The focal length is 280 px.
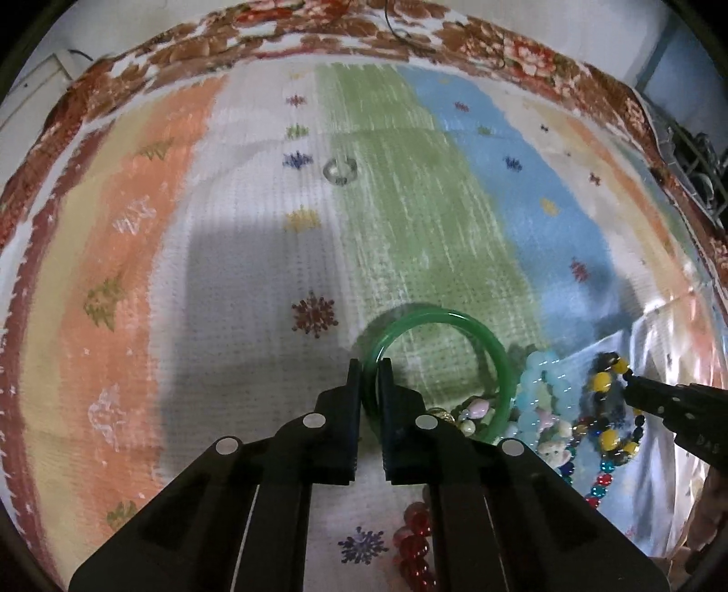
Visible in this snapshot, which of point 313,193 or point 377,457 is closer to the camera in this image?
point 377,457

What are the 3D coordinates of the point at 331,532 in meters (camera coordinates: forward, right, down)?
(0.092, -0.017, 0.103)

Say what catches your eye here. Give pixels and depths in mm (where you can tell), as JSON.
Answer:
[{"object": "striped woven cloth", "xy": [432, 204], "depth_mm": 176}, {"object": "shiny white fabric", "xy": [660, 478]}, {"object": "small clear ring", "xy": [339, 170]}, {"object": "green bangle", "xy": [455, 318]}, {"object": "brown floral cover", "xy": [319, 28]}]

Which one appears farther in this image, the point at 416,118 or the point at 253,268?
the point at 416,118

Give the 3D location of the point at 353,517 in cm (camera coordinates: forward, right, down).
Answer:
(9.7, -0.7, 9.6)

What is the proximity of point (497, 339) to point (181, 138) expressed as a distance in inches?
11.71

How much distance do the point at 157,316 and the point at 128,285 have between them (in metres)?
0.036

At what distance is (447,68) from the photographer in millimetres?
325

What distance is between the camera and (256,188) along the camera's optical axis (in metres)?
0.164

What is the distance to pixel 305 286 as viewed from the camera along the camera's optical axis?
0.461 ft

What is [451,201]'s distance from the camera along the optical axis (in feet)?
0.590

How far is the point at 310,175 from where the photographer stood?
175 mm

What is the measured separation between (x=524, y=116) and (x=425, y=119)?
0.194 metres

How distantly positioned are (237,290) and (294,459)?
0.319 ft

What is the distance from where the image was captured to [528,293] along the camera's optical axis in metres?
0.157

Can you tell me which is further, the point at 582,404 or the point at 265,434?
the point at 582,404

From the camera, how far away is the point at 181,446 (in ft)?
0.317

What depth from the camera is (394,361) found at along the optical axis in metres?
0.131
